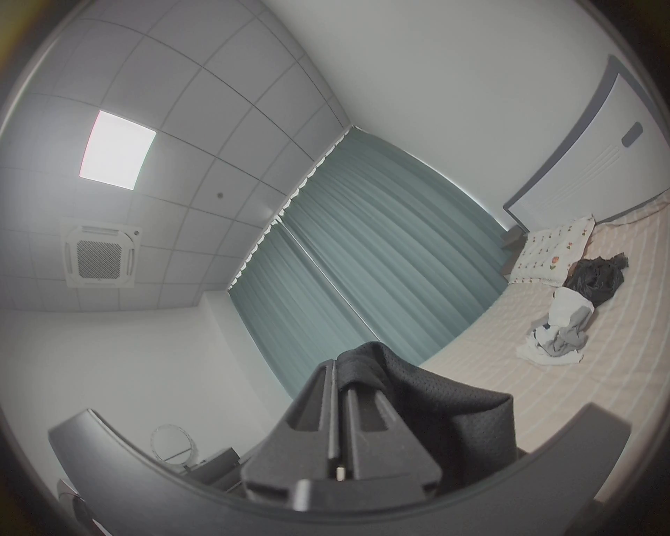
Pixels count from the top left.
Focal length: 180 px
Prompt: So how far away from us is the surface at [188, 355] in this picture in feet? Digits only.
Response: 6.6

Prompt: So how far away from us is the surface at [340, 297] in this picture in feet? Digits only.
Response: 6.7

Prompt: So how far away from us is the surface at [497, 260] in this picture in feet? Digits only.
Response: 4.5

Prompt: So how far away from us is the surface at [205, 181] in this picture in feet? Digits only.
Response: 4.9

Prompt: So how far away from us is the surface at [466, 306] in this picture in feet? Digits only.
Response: 4.8

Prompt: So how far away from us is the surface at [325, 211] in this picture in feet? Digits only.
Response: 7.2

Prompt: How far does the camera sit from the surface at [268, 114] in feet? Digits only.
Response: 4.6

